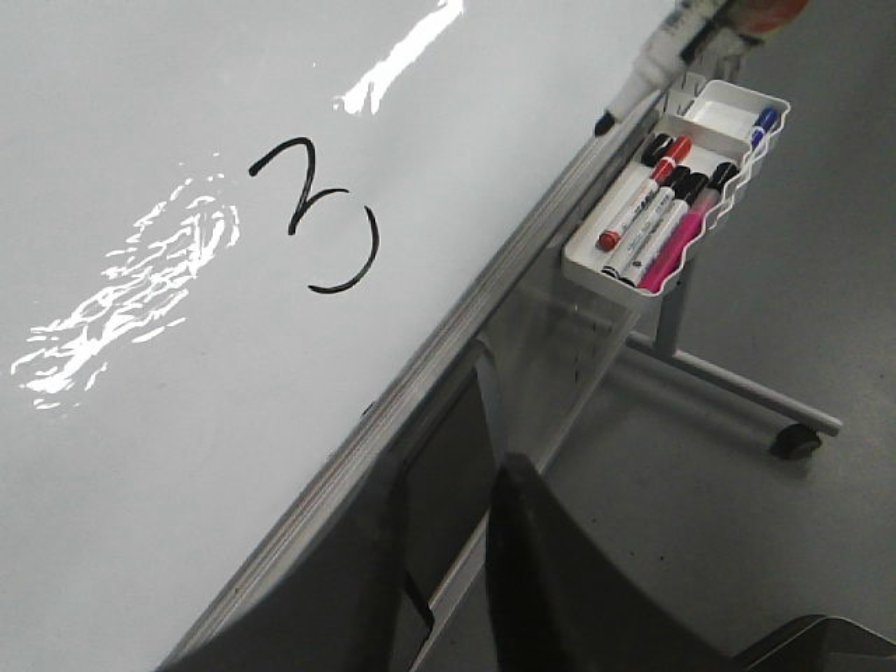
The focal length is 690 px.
How far back from the lens is the caster? Tell me briefly.
Answer:
112.2 centimetres.
open gripper how much for the caster? Tell me briefly.
Answer:
7.1 centimetres or so.
